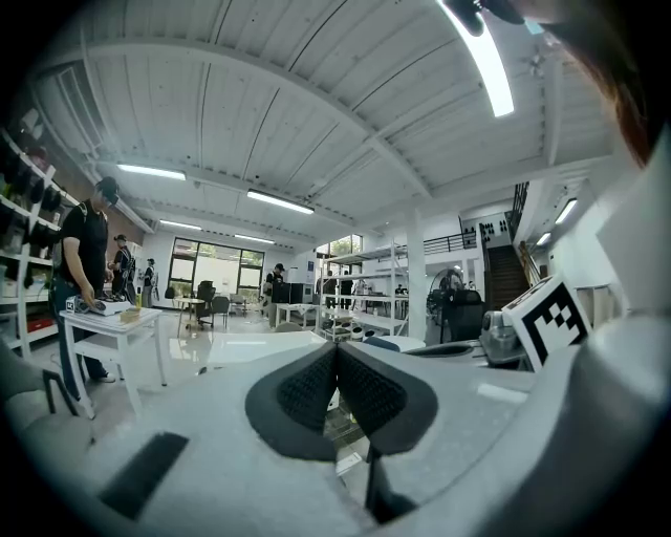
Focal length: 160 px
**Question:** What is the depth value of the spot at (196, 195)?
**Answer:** 263.6 cm.

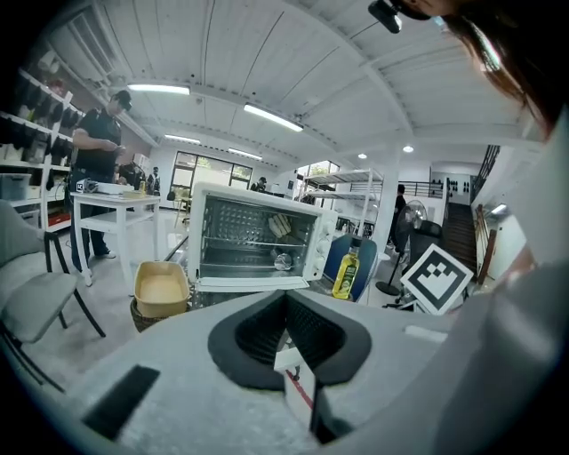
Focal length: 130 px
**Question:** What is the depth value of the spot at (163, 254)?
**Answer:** 170.4 cm.

